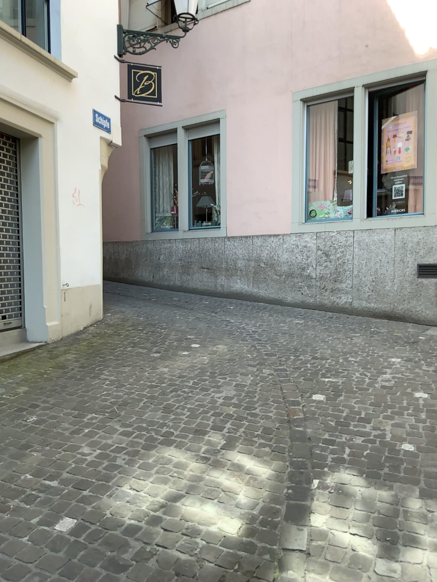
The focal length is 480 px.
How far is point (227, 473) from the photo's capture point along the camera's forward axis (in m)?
2.64

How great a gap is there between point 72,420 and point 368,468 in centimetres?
193

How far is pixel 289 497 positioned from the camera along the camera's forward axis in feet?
7.90

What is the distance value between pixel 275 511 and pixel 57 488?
3.65ft

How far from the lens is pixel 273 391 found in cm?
388

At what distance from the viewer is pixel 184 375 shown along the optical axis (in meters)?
4.24

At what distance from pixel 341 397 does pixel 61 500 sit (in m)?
2.18

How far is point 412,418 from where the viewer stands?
3279mm

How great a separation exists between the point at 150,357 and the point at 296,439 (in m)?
2.08

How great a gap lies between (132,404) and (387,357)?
2.51 m

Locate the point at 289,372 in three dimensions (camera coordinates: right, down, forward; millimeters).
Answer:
(622, 747, 4305)

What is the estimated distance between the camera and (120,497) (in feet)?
7.86

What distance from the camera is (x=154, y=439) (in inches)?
120

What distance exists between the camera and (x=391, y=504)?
7.63 ft

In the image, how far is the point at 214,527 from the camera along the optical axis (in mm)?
2182

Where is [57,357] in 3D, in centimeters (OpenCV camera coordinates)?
(-160, 67, 475)

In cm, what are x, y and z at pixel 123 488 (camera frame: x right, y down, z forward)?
(-49, 102, 247)
